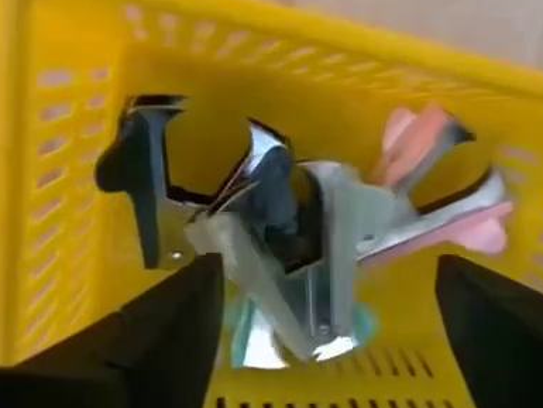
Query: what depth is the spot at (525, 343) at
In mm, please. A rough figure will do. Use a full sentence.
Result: The distance from the camera to the spot at (525, 343) is 69 mm.
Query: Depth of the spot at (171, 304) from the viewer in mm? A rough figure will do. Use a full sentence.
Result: The picture puts the spot at (171, 304) at a depth of 76 mm.
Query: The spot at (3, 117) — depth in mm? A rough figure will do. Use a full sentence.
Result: From where the picture was taken, the spot at (3, 117) is about 83 mm away.
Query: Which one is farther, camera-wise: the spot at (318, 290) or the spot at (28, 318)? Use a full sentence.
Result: From the camera's viewpoint, the farther of the spot at (318, 290) and the spot at (28, 318) is the spot at (318, 290).
